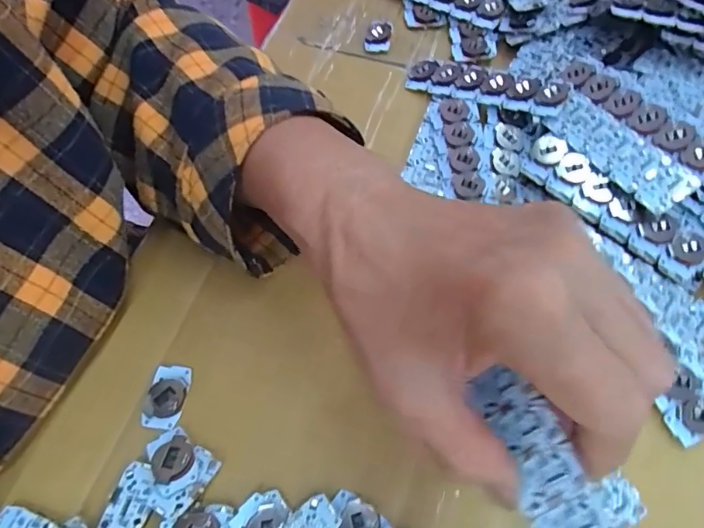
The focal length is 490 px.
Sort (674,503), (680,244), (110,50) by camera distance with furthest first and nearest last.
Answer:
(110,50)
(680,244)
(674,503)

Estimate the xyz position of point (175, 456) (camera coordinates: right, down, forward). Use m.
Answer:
(-0.078, 0.088, 0.234)

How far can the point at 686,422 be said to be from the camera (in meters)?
0.216

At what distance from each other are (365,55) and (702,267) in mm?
256

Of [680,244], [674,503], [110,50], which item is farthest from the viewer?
[110,50]

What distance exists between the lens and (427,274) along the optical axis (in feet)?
0.489

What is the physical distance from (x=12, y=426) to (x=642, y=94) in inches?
14.06

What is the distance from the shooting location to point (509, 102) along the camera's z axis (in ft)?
0.946

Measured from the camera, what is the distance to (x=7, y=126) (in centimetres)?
21.0

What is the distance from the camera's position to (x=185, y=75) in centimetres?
24.5

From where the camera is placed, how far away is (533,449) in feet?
0.587

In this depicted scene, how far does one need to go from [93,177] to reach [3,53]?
0.179 feet

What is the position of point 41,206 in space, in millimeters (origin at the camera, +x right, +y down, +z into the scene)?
(-132, -25, 229)

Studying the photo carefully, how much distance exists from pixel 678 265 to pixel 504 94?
14.1cm

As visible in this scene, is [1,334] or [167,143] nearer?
[1,334]

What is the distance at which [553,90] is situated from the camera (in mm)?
280

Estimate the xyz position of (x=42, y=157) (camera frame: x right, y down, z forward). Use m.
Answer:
(-0.126, -0.044, 0.220)

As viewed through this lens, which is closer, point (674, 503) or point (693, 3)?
point (674, 503)

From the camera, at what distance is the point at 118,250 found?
0.830ft

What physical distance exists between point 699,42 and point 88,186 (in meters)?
0.324

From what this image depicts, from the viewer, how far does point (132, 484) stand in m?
0.233

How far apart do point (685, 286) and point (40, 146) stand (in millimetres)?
306

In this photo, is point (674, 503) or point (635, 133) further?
point (635, 133)
